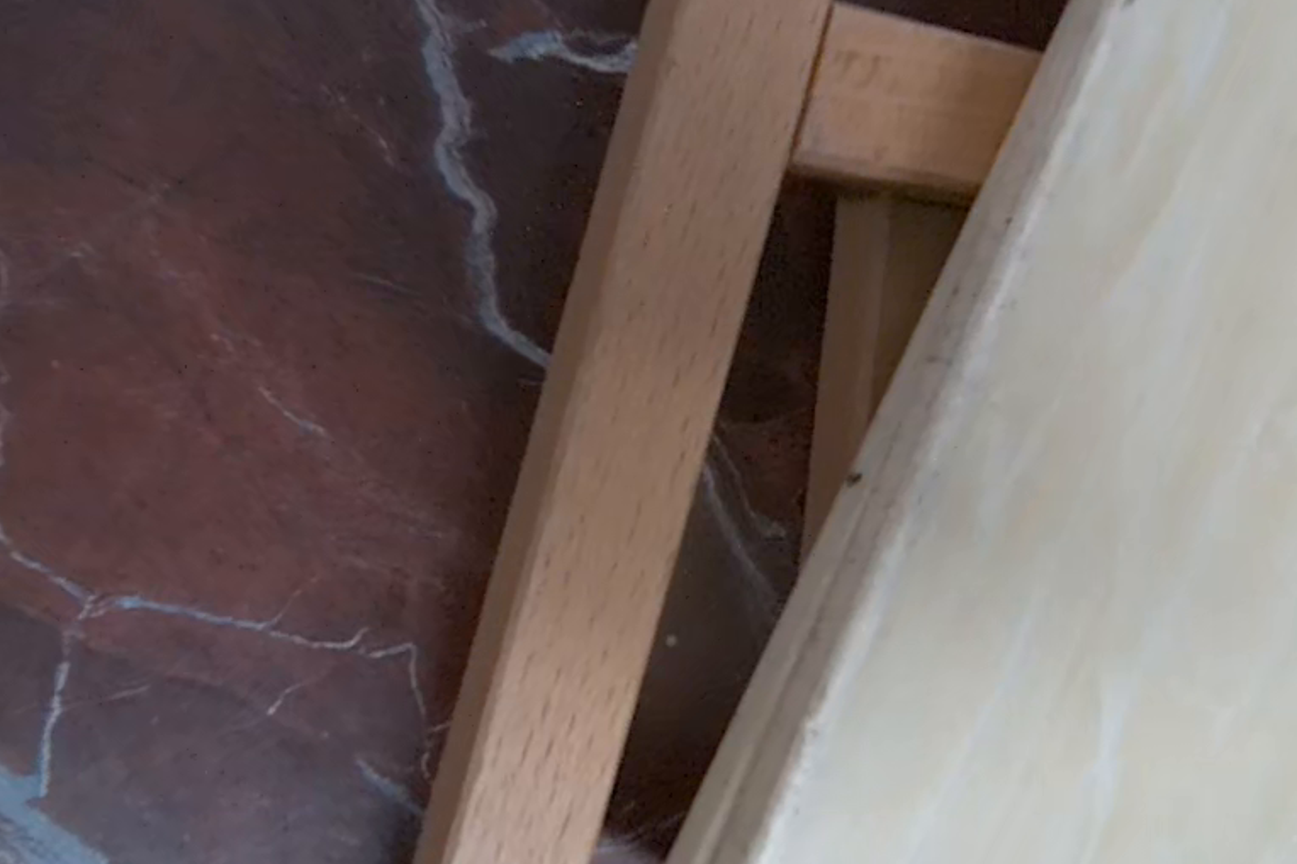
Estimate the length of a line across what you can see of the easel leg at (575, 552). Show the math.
Actual span ≈ 2.0 cm
Opposite edges: (504, 533), (670, 579)
Span in the image = √((670 − 504)² + (579 − 533)²) = 172 px
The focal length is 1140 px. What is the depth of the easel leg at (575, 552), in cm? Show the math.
Distance = focal length × actual span ÷ span in the image = 1140 × 2.0 ÷ 172 = 13.3 cm
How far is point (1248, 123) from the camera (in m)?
0.142
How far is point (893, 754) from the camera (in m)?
0.135
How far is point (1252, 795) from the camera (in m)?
0.158
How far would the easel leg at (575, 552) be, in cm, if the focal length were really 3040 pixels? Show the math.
Distance = focal length × actual span ÷ span in the image = 3040 × 2.0 ÷ 172 = 35.3 cm
